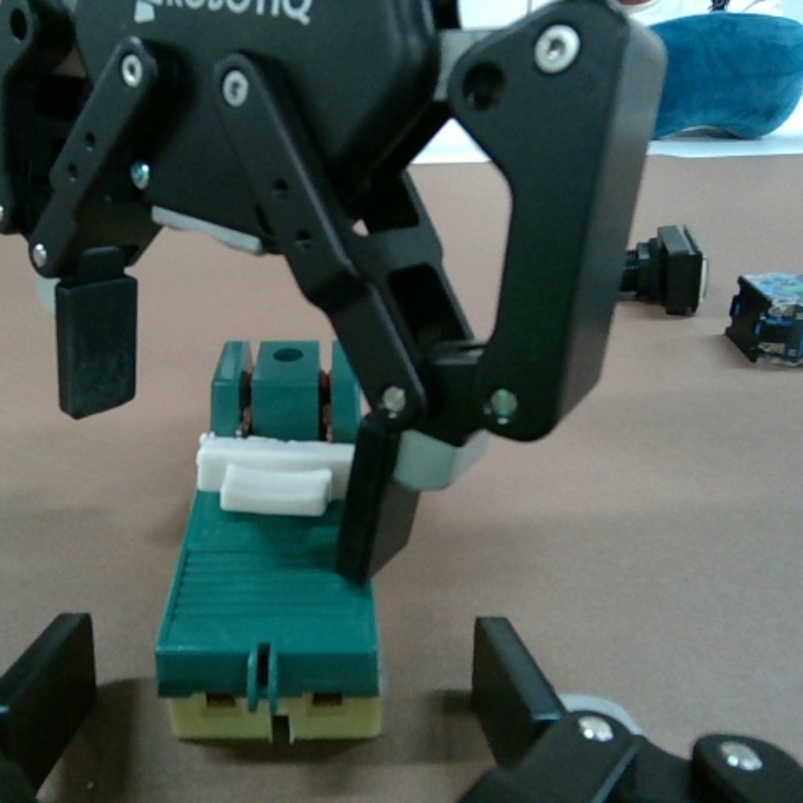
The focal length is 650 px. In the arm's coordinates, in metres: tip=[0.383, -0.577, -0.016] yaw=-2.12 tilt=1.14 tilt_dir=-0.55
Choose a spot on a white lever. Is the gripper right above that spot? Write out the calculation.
White lever: pixel (271, 477)
Spot straight below the gripper: (285, 653)
Offset right in the image ≈ -0.001 m
Offset up in the image ≈ 0.003 m
Image right, in the arm's axes = (cos(yaw), sin(yaw)) = (cos(-2.12), sin(-2.12)) = (-0.522, -0.853)
Image up, in the arm's axes = (-sin(yaw), cos(yaw)) = (0.853, -0.522)
Move = offset right × image right + offset up × image up = -0.001 × (-0.522, -0.853) + 0.003 × (0.853, -0.522) = (0.003, -0.001) m
New position = tip + move = (0.383, -0.577) + (0.003, -0.001) = (0.386, -0.578) m
Length of the move = √(0.003² + (-0.001)²) = 0.003 m
Lined up (within 0.02 m)? 0.003 < 0.02, so yes
